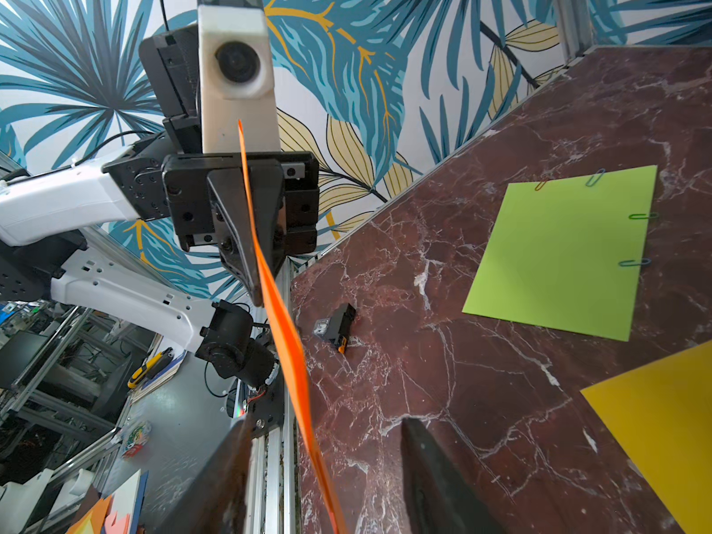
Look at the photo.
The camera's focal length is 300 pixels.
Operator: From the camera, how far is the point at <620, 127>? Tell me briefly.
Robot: Estimated at 0.435 m.
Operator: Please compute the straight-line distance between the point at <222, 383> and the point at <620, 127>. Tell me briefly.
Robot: Somewhere around 0.743 m.
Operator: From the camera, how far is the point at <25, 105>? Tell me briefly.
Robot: Approximately 0.481 m.
